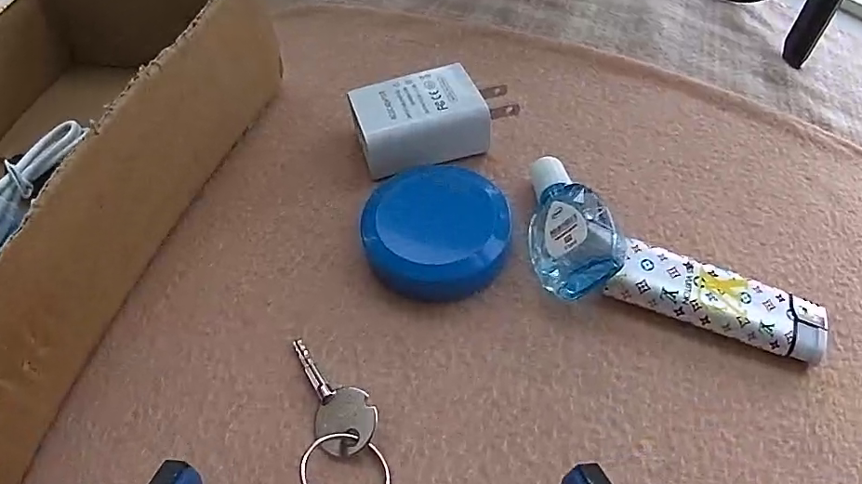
> With the gripper fingers opening to 0.03 m, is the blue round lid too wide to fit between them? Answer in JSON.
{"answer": true}
> From the camera's view, does the small eye-drop bottle sit to the right or to the left of the blue round lid? Answer in JSON.
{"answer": "right"}
